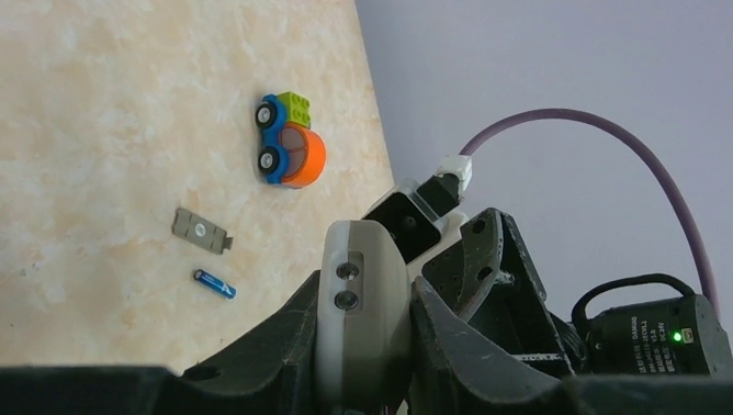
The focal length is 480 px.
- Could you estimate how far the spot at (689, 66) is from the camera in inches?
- 25.2 inches
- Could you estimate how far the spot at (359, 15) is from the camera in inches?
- 32.1 inches
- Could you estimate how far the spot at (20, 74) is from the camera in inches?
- 11.9 inches
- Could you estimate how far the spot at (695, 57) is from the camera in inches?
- 25.0 inches
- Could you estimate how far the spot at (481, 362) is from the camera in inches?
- 3.1 inches
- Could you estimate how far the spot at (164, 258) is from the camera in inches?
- 14.8 inches
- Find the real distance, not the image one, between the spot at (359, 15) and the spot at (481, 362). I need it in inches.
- 32.2 inches
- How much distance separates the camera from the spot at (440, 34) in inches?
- 30.4 inches
